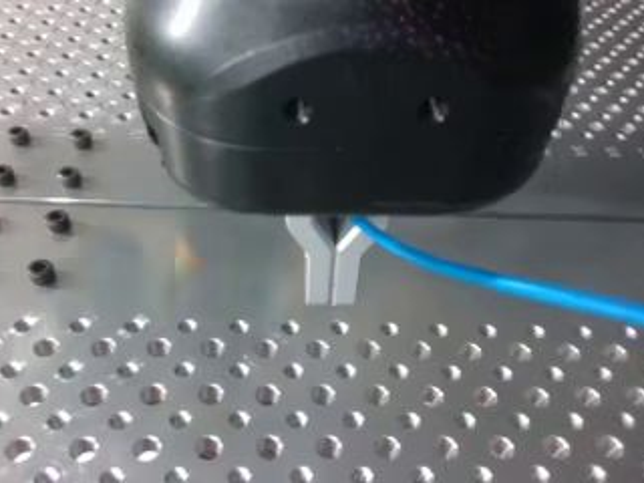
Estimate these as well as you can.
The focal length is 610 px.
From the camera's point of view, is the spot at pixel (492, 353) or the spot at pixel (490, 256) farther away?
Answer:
The spot at pixel (490, 256)
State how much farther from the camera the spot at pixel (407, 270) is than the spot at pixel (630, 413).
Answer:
Around 38 millimeters
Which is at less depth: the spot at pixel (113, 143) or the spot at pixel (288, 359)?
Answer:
The spot at pixel (288, 359)
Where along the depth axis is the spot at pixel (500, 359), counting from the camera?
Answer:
Around 242 millimeters
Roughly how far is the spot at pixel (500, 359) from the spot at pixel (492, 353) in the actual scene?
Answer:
Around 4 millimeters
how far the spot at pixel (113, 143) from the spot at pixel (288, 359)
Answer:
Around 154 millimeters
